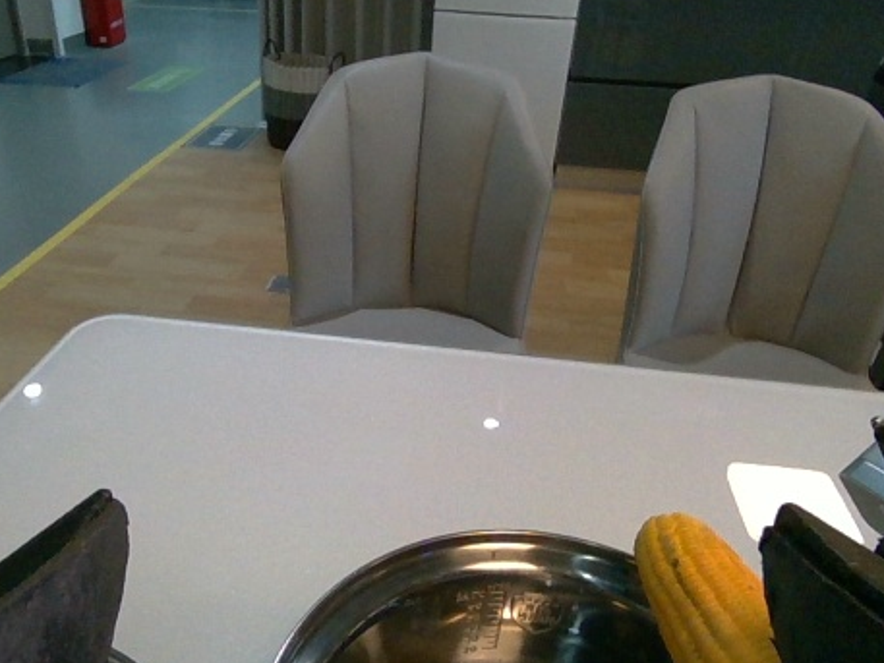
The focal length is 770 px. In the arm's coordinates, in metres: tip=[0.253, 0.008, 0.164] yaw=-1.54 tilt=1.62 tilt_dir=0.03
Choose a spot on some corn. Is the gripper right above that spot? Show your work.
Corn: at (708, 605)
Spot straight below the gripper: below the picture
Offset right in the picture ≈ 0.124 m
Offset up in the picture ≈ 0.132 m
Picture right, in the arm's axes = (cos(yaw), sin(yaw)) = (cos(-1.54), sin(-1.54)) = (0.031, -1.000)
Picture up, in the arm's axes = (-sin(yaw), cos(yaw)) = (1.000, 0.031)
Move = offset right × picture right + offset up × picture up = 0.124 × (0.031, -1.000) + 0.132 × (1.000, 0.031) = (0.136, -0.120) m
New position = tip + move = (0.253, 0.008) + (0.136, -0.120) = (0.389, -0.112) m
Distance to move = √(0.136² + (-0.120)²) = 0.181 m
Lined up (within 0.02 m)? 0.181 ≥ 0.02, so no
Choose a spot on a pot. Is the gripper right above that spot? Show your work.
Pot: at (432, 553)
Spot straight below the gripper: below the picture
Offset right in the picture ≈ 0.030 m
Offset up in the picture ≈ 0.212 m
Picture right, in the arm's axes = (cos(yaw), sin(yaw)) = (cos(-1.54), sin(-1.54)) = (0.031, -1.000)
Picture up, in the arm's axes = (-sin(yaw), cos(yaw)) = (1.000, 0.031)
Move = offset right × picture right + offset up × picture up = 0.030 × (0.031, -1.000) + 0.212 × (1.000, 0.031) = (0.213, -0.023) m
New position = tip + move = (0.253, 0.008) + (0.213, -0.023) = (0.466, -0.015) m
Distance to move = √(0.213² + (-0.023)²) = 0.214 m
Lined up (within 0.02 m)? 0.214 ≥ 0.02, so no
